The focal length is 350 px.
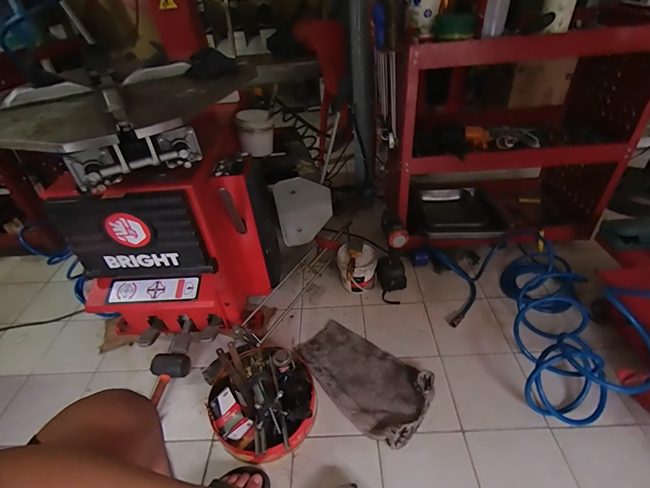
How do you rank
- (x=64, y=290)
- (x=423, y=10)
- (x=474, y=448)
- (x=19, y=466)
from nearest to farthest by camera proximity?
(x=19, y=466), (x=474, y=448), (x=423, y=10), (x=64, y=290)

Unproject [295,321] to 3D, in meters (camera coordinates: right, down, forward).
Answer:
(-0.094, 0.244, 1.100)

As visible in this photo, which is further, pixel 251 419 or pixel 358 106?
pixel 358 106

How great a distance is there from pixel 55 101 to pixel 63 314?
0.77 meters

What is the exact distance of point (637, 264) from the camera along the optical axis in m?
0.95

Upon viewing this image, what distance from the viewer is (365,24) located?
1143 millimetres

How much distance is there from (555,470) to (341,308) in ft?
2.09

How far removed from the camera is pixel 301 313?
1121 millimetres

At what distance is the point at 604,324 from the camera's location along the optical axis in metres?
0.93

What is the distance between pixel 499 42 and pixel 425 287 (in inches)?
28.09

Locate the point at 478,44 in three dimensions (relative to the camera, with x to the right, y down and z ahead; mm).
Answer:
(373, -486, 848)

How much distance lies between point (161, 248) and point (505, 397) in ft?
3.02

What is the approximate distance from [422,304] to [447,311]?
76 mm

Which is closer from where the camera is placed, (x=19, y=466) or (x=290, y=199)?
(x=19, y=466)

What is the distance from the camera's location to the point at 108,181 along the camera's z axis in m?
0.68

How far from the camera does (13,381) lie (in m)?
1.01

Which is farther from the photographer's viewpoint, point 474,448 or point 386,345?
point 386,345

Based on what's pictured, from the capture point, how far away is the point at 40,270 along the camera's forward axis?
1360mm

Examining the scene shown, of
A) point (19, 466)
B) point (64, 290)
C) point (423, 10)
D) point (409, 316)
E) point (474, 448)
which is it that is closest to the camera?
point (19, 466)

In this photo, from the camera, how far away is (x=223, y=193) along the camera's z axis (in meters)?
0.81

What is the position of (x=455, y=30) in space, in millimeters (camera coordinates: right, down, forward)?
(320, -522, 852)

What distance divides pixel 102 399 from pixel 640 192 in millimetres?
1884

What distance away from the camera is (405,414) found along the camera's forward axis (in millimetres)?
834
